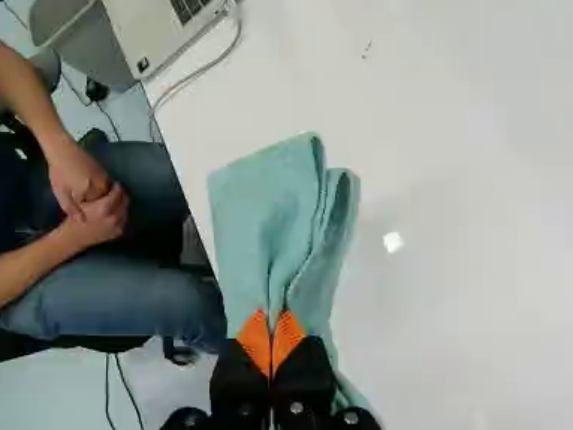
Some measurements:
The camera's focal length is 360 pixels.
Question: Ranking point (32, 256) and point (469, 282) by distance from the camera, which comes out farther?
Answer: point (32, 256)

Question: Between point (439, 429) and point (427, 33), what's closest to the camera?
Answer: point (439, 429)

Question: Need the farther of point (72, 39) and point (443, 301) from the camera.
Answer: point (72, 39)

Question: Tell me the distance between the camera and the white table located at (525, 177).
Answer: 326 millimeters

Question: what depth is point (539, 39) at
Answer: 354 millimeters

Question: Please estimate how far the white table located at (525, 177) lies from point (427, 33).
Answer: 177 millimeters

